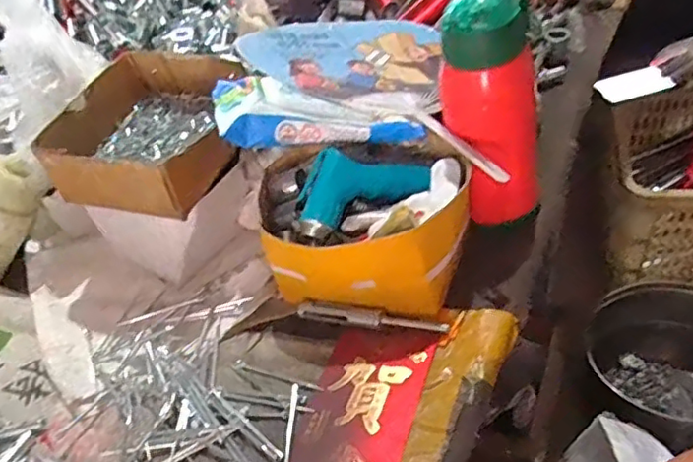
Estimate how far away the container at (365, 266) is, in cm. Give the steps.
Opposite edges: (259, 231), (466, 231)
Physical span: about 18.3 cm
Span in pixels = 466 - 259 = 207 px
Focal length: about 610 px
Distance from the camera = focal length * physical span / span in pixels = 610 * 18.3 / 207 = 53.9 cm
